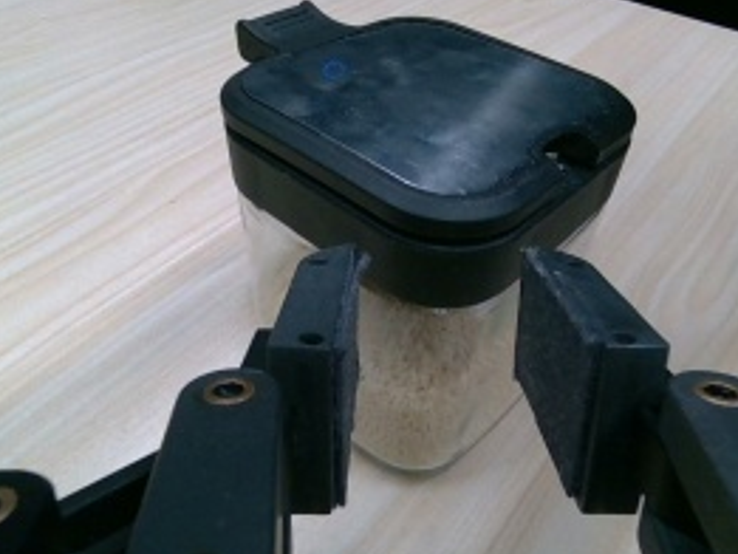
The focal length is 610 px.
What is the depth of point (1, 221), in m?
0.226
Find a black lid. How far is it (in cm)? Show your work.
Pixel: (442, 131)
Edge pixels: (226, 82), (582, 219)
Span in pixels = sqrt((582 - 226)^2 + (219 - 82)^2) = 381 px
Physical span ≈ 8.1 cm
Distance from the camera = focal length * physical span / span in pixels = 610 * 8.1 / 381 = 13.0 cm
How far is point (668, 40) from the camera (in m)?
0.396
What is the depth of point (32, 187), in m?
0.242
